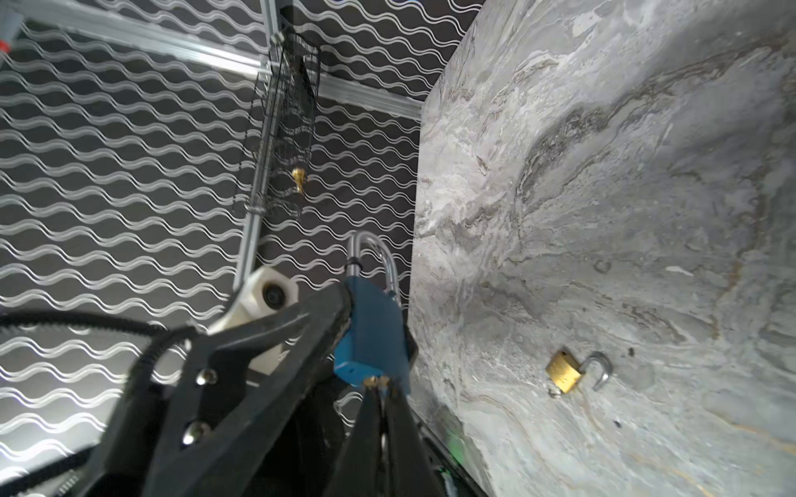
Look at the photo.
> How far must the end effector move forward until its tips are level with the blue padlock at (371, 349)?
I'd say 0.9 cm.
